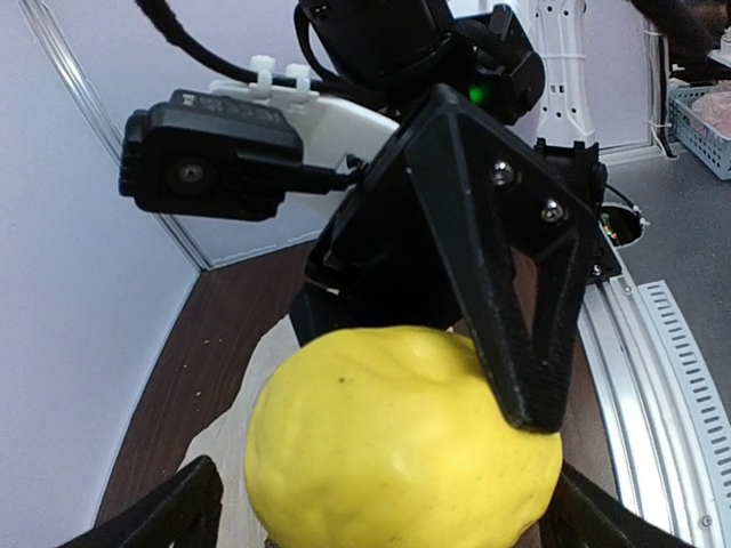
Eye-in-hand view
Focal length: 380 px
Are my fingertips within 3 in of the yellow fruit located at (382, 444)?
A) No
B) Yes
B) Yes
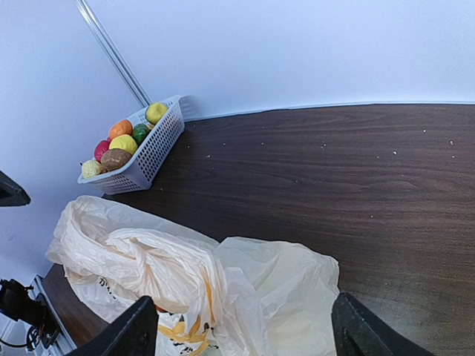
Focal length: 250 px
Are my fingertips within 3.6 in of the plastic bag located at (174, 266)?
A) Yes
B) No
A) Yes
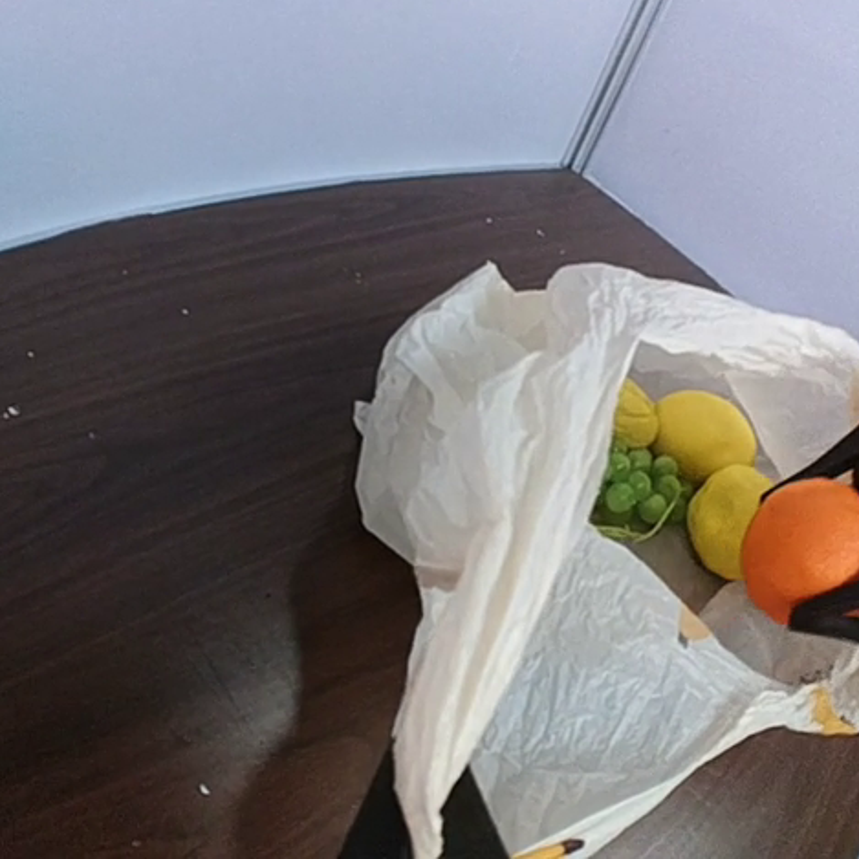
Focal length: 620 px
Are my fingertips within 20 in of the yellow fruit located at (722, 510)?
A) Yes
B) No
A) Yes
